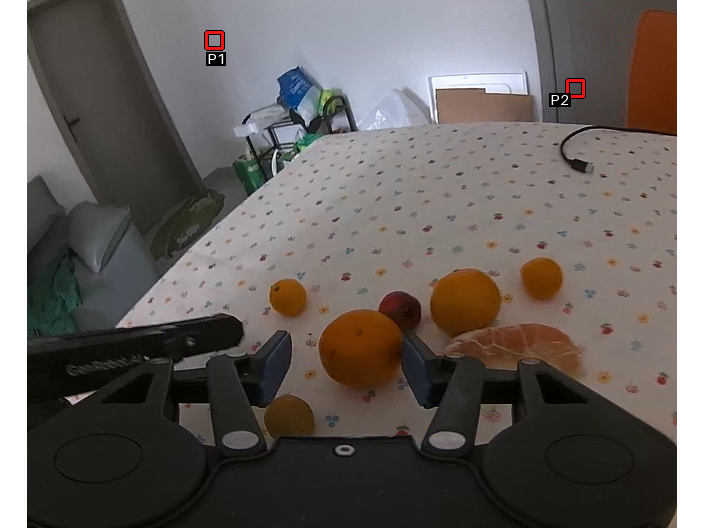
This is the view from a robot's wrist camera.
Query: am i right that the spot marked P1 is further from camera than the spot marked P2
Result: Yes
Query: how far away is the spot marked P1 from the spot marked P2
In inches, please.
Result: A straight line from the spot marked P2 to the spot marked P1 would be 80.3 inches long.
